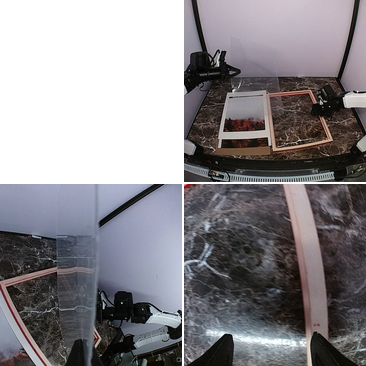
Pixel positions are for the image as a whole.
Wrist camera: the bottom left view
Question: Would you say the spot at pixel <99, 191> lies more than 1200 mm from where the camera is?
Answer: nope

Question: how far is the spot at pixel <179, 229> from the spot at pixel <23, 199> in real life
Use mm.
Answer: approximately 855 mm

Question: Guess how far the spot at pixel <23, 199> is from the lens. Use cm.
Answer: approximately 38.6 cm

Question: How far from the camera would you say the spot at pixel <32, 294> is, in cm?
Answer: approximately 45.1 cm

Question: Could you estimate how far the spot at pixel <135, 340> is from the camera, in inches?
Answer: approximately 23.7 in

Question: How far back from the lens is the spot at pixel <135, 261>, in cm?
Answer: approximately 81.4 cm

